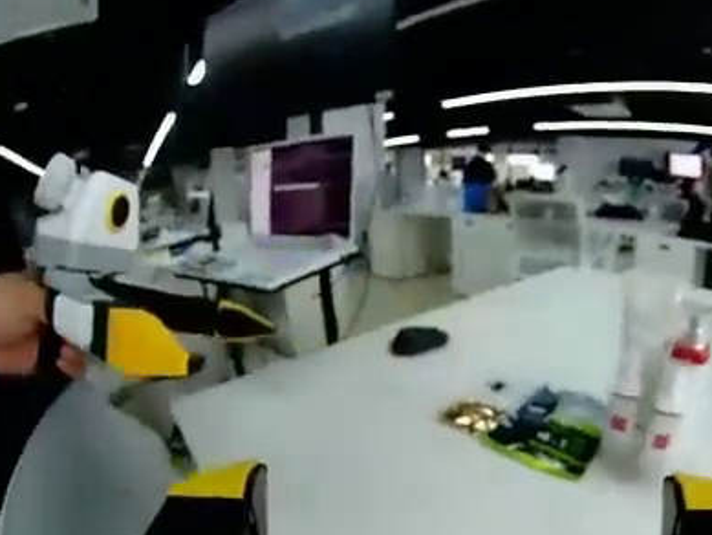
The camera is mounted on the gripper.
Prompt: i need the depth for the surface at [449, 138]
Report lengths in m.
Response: 5.380

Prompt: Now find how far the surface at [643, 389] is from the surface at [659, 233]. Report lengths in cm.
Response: 229.8

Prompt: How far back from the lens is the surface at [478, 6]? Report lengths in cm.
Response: 287.0

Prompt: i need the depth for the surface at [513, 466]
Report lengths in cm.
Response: 31.7

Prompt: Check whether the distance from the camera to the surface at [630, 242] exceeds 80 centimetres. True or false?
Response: True.

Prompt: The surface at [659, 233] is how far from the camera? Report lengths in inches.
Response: 73.3

